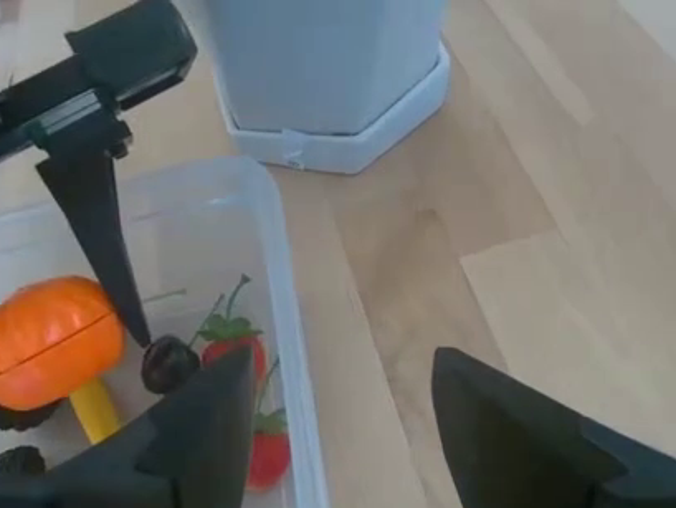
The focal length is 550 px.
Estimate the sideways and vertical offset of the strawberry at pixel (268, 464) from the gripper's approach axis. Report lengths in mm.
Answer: 19 millimeters to the left and 71 millimeters down.
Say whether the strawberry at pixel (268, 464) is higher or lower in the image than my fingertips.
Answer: Lower.
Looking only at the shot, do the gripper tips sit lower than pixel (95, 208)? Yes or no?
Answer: Yes.
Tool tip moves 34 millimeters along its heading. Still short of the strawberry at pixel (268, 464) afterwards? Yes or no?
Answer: Yes.
